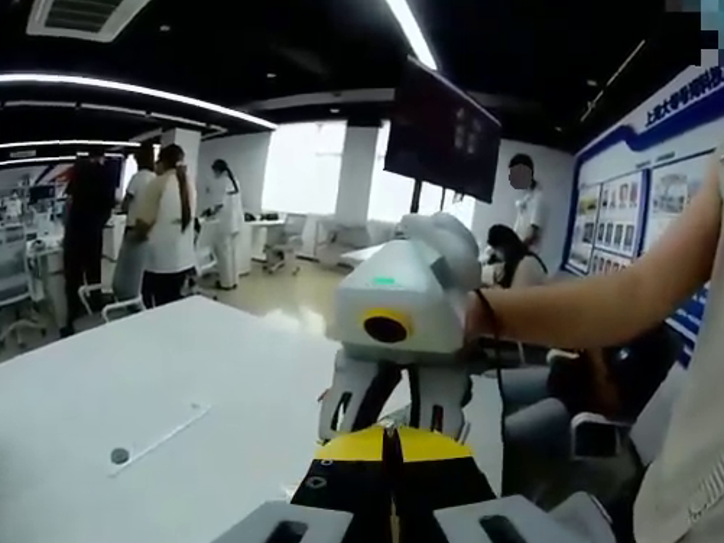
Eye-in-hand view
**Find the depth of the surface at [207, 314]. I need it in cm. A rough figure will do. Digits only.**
101

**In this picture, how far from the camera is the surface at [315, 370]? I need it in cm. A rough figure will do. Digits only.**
76

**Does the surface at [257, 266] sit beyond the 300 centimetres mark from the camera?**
yes

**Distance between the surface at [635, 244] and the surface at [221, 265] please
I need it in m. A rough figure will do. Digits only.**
4.25

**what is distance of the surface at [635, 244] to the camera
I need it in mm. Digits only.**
1703

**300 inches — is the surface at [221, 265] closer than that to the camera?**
yes

